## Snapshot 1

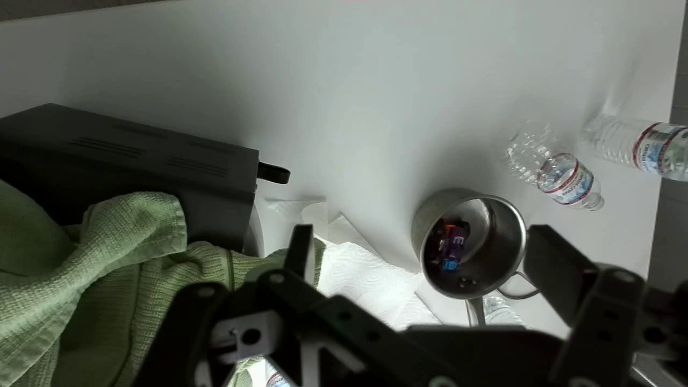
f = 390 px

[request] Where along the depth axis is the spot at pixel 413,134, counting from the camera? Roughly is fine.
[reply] The scene depth at the spot at pixel 413,134 is 56 centimetres.
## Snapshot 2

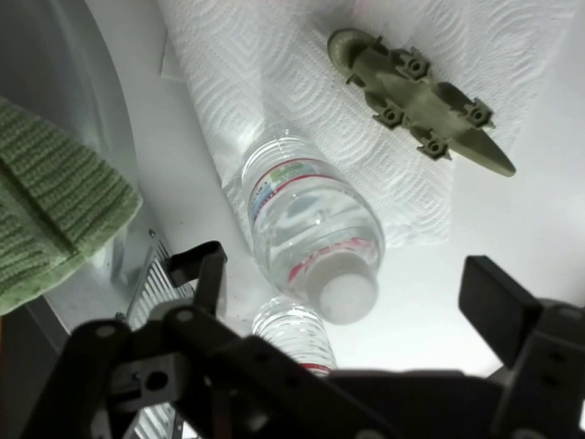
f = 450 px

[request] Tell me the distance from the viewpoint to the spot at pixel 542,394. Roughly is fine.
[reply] The range from the camera to the spot at pixel 542,394 is 8 centimetres.
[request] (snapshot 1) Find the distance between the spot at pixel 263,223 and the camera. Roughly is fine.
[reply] Relative to the camera, the spot at pixel 263,223 sits at a depth of 56 centimetres.
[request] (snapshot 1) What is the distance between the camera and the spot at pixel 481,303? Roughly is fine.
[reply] The depth of the spot at pixel 481,303 is 58 centimetres.
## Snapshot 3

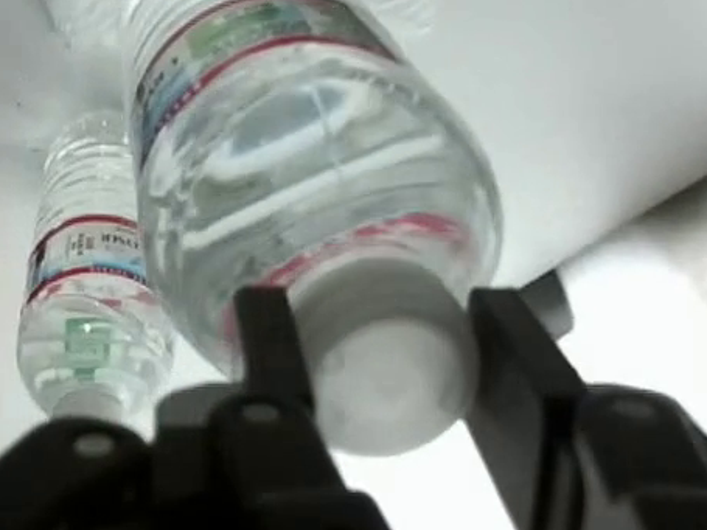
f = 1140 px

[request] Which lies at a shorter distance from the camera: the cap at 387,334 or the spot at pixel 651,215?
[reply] Comparing the cap at 387,334 and the spot at pixel 651,215, the smaller distance from the camera belongs to the cap at 387,334.
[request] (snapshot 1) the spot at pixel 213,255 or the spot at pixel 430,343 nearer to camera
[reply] Weighing the spot at pixel 213,255 against the spot at pixel 430,343 for camera distance, the nearer is the spot at pixel 430,343.
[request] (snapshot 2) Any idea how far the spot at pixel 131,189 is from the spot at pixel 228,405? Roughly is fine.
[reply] Straight-line distance, the spot at pixel 131,189 to the spot at pixel 228,405: 10 centimetres.
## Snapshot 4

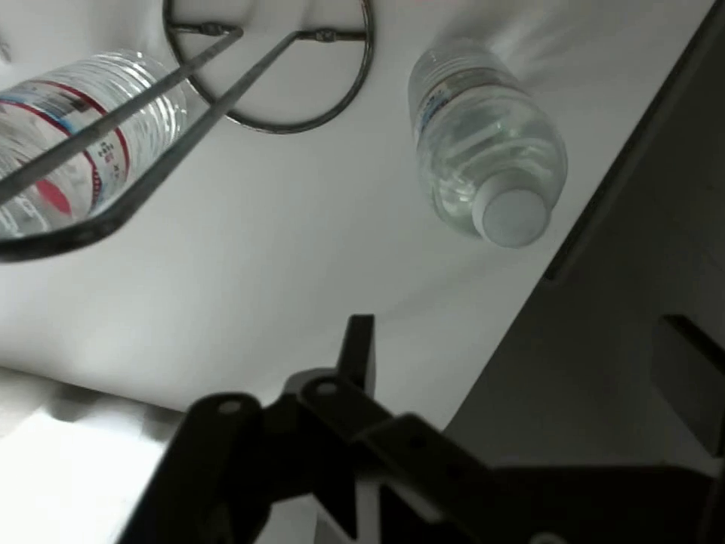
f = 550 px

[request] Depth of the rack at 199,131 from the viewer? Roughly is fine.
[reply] By my estimate, the rack at 199,131 is 17 centimetres from the camera.
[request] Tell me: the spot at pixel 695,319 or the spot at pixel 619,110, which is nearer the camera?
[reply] The nearer to the camera, of the spot at pixel 695,319 and the spot at pixel 619,110, is the spot at pixel 619,110.
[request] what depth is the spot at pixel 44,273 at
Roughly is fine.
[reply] The spot at pixel 44,273 is at a depth of 47 centimetres.
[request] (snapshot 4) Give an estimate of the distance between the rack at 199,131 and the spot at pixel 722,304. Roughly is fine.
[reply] The distance of the rack at 199,131 from the spot at pixel 722,304 is about 76 centimetres.
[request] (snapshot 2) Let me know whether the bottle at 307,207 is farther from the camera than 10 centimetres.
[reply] yes
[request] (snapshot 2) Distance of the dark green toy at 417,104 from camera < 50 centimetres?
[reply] yes
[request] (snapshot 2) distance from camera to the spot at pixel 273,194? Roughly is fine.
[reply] The distance between the lens and the spot at pixel 273,194 is 23 centimetres.
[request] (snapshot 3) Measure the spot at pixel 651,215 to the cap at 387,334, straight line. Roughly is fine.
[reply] The distance from the spot at pixel 651,215 to the cap at 387,334 is 51 centimetres.
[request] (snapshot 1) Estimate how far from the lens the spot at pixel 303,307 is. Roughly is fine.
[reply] The spot at pixel 303,307 sits 10 centimetres from the camera.
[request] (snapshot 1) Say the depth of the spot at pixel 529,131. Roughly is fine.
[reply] Along the camera's viewing axis, the spot at pixel 529,131 is 59 centimetres out.
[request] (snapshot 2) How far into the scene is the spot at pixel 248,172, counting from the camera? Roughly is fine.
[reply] The spot at pixel 248,172 has a depth from the camera of 32 centimetres.
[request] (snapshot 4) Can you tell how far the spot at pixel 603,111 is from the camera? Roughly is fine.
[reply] The estimated depth of the spot at pixel 603,111 from the camera is 37 centimetres.
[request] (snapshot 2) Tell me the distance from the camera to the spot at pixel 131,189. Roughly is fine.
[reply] The distance from the camera to the spot at pixel 131,189 comes out to 17 centimetres.
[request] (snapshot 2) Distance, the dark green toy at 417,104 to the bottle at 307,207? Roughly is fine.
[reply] The 3D distance between the dark green toy at 417,104 and the bottle at 307,207 comes to 14 centimetres.
